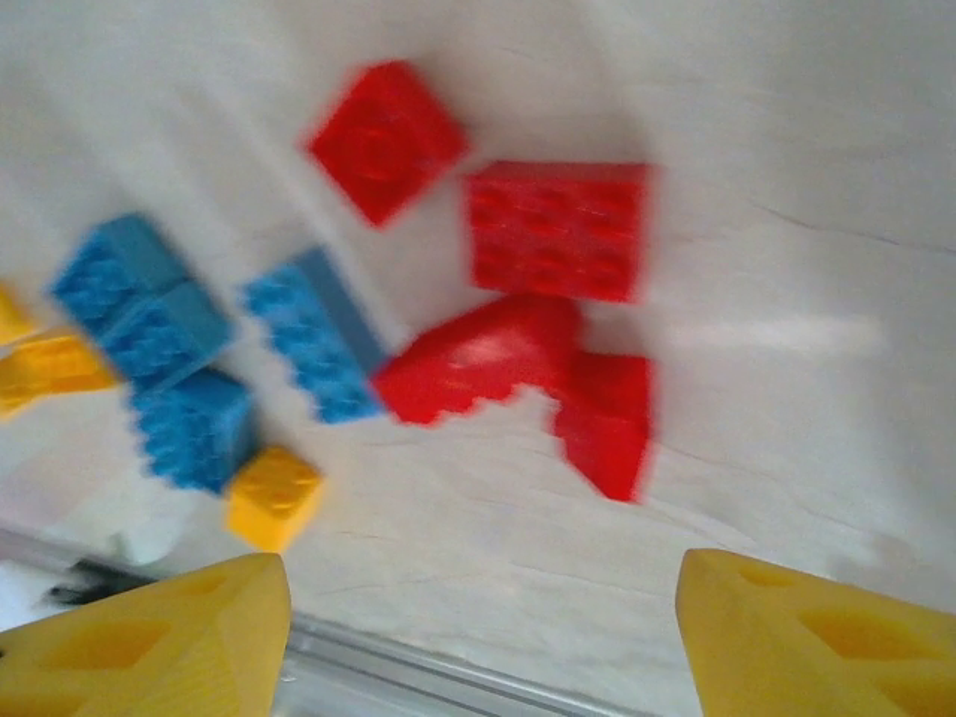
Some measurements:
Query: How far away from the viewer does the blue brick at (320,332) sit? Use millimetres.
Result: It's 204 mm away.
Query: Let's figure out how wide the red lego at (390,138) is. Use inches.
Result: Best guess: 1.4 in.
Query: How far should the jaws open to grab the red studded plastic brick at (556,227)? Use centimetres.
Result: Just about 4.5 cm.
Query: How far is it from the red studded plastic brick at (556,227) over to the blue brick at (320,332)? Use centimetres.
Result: My estimate is 9.6 cm.
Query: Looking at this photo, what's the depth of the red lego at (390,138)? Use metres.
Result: Depth: 0.152 m.
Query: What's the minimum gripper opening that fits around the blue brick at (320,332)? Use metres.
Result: It's about 0.031 m across.
